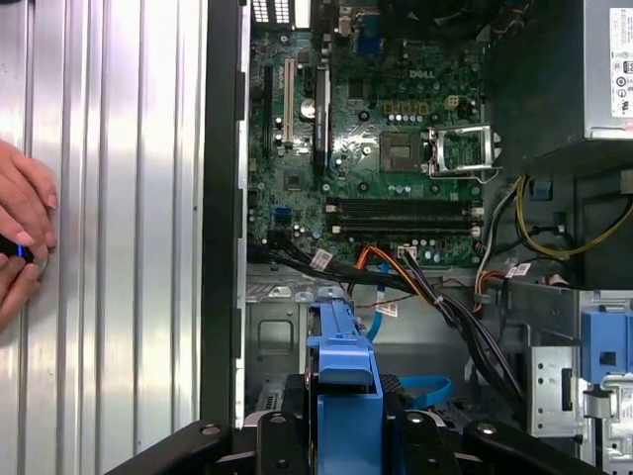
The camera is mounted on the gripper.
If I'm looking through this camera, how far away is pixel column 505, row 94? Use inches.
14.9 inches
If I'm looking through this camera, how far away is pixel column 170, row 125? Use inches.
16.6 inches
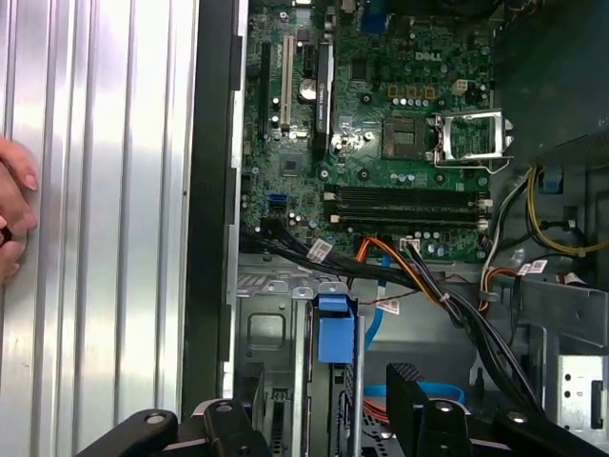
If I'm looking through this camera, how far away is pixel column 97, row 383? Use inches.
14.8 inches
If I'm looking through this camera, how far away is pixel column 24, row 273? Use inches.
14.8 inches
